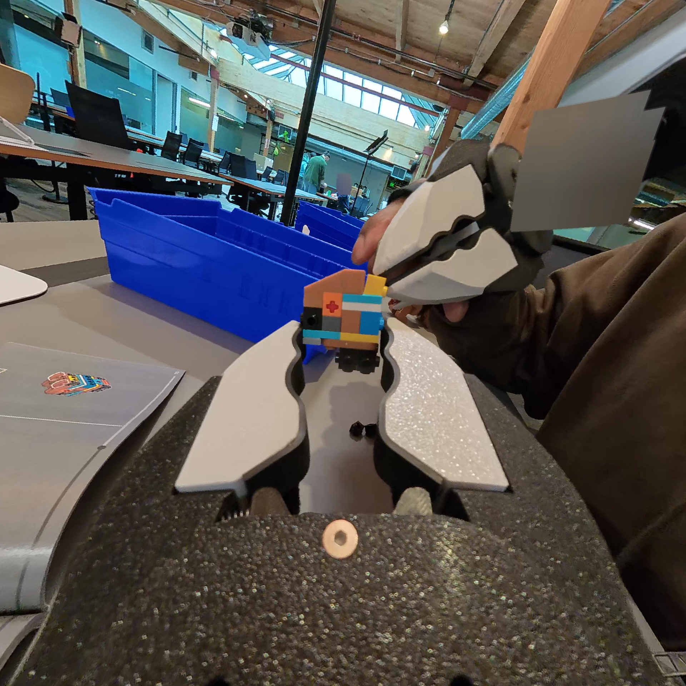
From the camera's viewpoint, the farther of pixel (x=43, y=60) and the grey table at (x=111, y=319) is pixel (x=43, y=60).
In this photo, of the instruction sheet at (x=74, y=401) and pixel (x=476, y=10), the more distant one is pixel (x=476, y=10).
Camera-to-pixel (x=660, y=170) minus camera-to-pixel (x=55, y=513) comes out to 2.3 centimetres.
